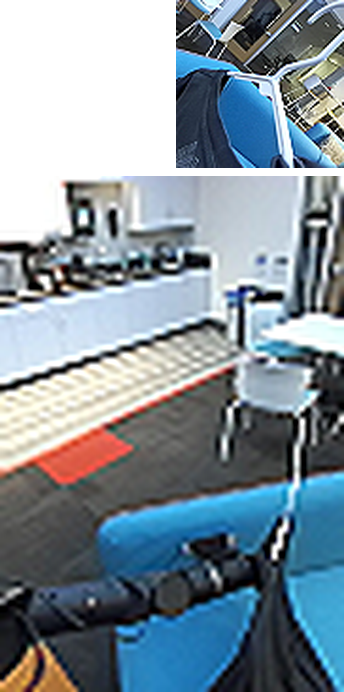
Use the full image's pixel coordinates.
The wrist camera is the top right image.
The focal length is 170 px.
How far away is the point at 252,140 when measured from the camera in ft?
3.029

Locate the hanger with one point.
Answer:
(278,106)

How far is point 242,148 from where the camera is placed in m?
0.935

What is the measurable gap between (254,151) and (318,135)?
98.7cm

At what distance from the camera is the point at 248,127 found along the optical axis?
0.906m

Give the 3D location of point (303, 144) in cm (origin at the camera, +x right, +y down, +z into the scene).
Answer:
(24.3, 34.0, 95.0)

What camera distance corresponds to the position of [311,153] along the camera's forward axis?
0.953 m

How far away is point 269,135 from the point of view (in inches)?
35.99

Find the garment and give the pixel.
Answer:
(178,135)

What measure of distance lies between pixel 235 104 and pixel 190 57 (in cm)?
35.9

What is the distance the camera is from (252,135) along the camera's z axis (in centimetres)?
91.6

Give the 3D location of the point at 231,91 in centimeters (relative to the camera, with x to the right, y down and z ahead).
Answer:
(-14.6, 3.9, 86.6)

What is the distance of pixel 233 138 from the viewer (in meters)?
0.925

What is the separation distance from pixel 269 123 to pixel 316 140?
1019mm

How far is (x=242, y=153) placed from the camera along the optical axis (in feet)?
3.094
